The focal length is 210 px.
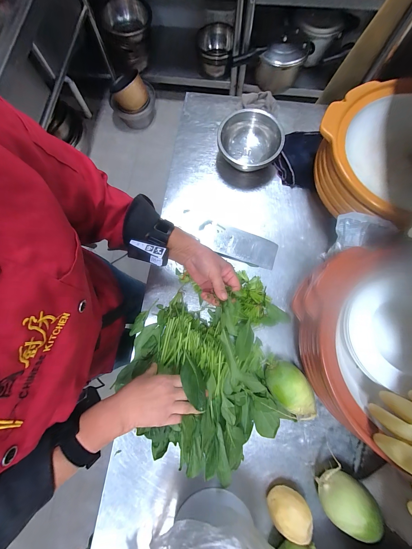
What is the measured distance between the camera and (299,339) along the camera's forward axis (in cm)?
49.4

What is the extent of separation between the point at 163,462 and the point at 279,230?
636 mm

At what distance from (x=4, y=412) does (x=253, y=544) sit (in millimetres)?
422

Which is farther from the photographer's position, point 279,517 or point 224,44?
point 224,44

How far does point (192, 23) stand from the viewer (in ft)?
5.17

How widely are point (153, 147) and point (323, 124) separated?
157.7cm

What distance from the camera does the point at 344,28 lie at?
128.7 cm

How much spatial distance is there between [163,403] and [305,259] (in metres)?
0.48

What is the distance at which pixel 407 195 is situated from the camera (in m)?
0.50

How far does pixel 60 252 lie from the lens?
20.2cm

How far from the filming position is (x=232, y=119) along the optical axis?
595mm

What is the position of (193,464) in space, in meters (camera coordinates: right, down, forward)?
(-0.023, 0.355, 0.400)

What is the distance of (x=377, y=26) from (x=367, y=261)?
58.2 centimetres

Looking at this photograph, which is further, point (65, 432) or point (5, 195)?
point (65, 432)

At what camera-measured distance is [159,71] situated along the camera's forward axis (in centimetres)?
149.2

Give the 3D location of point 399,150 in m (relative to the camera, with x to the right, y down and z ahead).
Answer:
(0.460, -0.294, 0.509)

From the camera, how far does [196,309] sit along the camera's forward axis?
55.6 cm

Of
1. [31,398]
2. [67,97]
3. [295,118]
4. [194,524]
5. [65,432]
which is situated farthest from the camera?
[67,97]

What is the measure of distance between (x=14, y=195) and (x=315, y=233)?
622mm

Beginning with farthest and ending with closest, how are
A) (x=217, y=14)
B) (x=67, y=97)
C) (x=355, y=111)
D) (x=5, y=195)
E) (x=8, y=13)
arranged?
(x=67, y=97), (x=217, y=14), (x=8, y=13), (x=355, y=111), (x=5, y=195)

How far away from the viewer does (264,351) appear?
522mm

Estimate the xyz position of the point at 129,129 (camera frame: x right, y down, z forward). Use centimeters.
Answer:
(-61.1, -115.8, 170.7)
